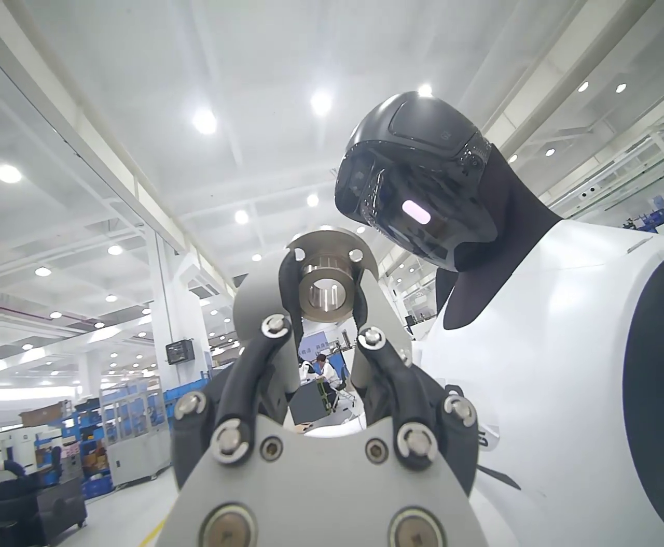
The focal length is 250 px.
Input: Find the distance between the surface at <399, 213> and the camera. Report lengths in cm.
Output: 31.5 cm
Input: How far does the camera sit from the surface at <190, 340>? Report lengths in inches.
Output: 233.2 in
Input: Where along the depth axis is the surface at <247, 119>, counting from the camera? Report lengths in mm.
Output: 4493 mm
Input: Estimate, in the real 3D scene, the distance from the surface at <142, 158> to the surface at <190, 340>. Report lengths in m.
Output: 4.059 m
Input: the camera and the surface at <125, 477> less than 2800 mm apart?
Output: no
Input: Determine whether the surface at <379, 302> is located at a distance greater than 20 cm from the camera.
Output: no
